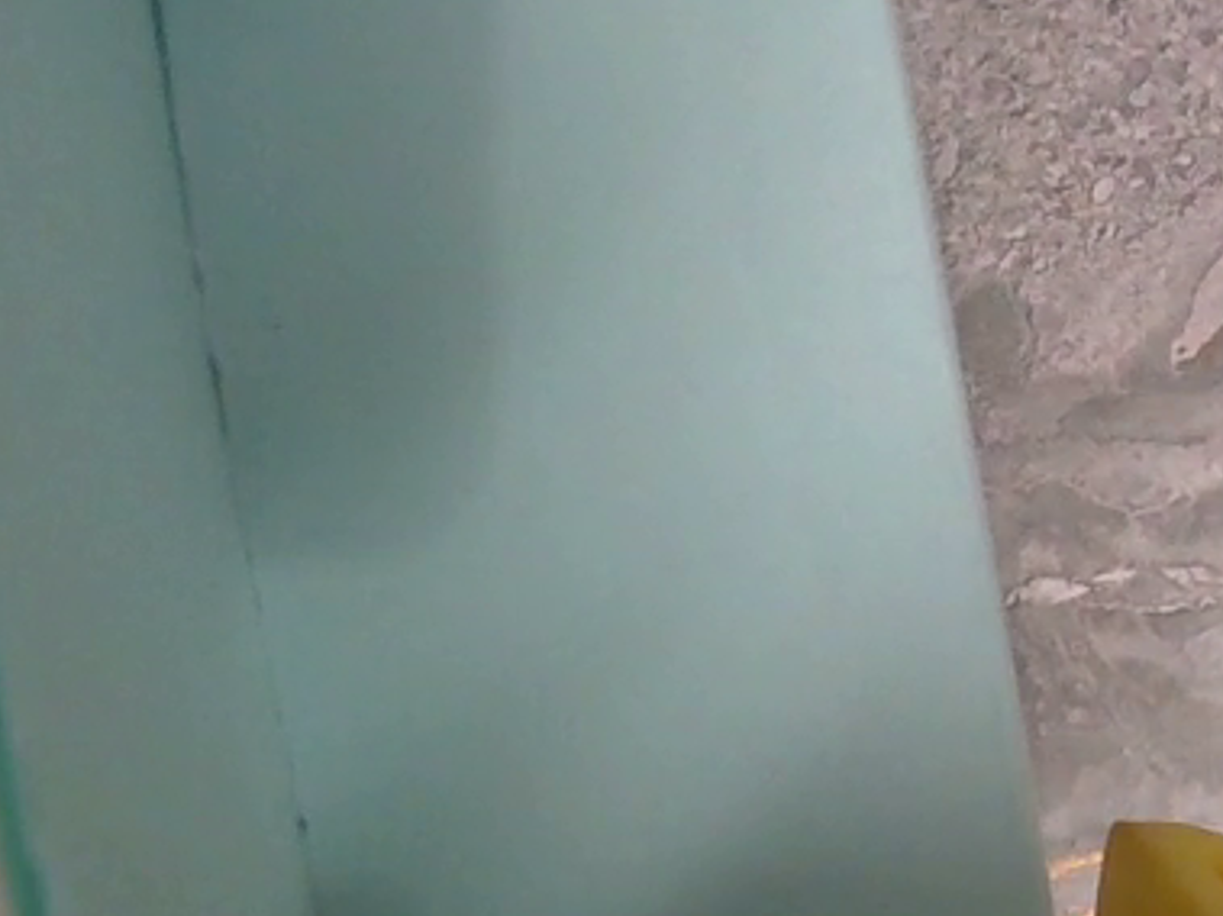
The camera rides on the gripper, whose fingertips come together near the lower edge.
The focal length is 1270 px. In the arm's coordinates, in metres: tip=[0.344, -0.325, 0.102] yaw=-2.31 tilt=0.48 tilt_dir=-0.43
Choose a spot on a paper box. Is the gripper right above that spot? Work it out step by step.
Paper box: at (446, 440)
Going straight down, the gripper lands at: (743, 900)
Offset right in the picture: about -0.012 m
Offset up in the picture: about 0.034 m
Picture right, in the arm's axes = (cos(yaw), sin(yaw)) = (cos(-2.31), sin(-2.31)) = (-0.674, -0.739)
Picture up, in the arm's axes = (-sin(yaw), cos(yaw)) = (0.739, -0.674)
Move = offset right * picture right + offset up * picture up = -0.012 * (-0.674, -0.739) + 0.034 * (0.739, -0.674) = (0.033, -0.014) m
Goal = tip + move = (0.344, -0.325) + (0.033, -0.014) = (0.377, -0.339) m
Distance to move = sqrt(0.033^2 + (-0.014)^2) = 0.036 m
Lined up (within 0.02 m)? 0.036 >= 0.02, so no
